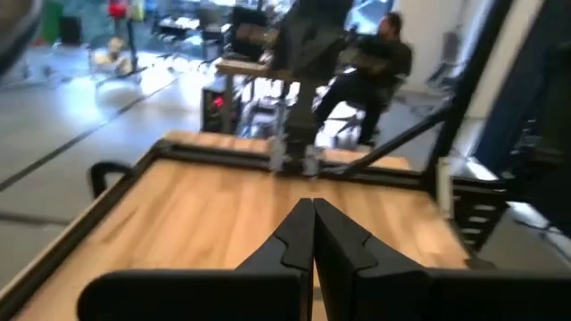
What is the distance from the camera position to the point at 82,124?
9.274ft

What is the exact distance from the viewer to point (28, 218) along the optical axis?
1685mm

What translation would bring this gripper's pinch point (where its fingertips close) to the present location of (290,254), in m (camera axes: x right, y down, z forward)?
(-0.009, 0.001, -0.045)

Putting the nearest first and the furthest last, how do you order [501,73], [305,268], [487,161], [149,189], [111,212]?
[305,268] < [111,212] < [149,189] < [487,161] < [501,73]

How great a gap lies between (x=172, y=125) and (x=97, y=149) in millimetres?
775

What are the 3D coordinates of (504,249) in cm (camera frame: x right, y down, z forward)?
(142.3, 56.1, 187.3)

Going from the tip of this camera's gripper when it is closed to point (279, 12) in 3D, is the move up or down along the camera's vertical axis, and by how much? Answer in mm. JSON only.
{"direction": "up", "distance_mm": 182}

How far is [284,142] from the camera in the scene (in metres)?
0.721

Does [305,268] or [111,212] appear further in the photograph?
[111,212]

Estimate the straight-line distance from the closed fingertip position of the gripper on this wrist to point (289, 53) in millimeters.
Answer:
218

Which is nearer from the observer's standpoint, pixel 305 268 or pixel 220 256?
pixel 305 268

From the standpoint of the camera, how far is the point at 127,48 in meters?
4.097

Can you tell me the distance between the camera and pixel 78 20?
4145 mm

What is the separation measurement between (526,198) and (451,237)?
0.335 m

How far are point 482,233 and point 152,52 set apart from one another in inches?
186.99

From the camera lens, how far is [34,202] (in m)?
1.803

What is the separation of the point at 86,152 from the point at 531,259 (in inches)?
132.23

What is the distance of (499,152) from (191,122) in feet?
10.113

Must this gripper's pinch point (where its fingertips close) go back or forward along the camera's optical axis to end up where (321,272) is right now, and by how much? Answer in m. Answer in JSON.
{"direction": "back", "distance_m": 0.022}

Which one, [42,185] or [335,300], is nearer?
[335,300]

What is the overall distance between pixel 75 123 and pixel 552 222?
4156 mm

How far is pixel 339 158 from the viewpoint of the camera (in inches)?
33.74

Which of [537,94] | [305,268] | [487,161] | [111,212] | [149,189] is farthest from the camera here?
[487,161]

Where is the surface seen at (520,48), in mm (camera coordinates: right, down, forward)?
(2061, -1018, 2526)

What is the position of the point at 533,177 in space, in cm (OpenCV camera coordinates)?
(63.3, 3.6, 73.4)

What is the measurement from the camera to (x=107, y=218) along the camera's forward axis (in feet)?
1.811

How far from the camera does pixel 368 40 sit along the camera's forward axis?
313 mm
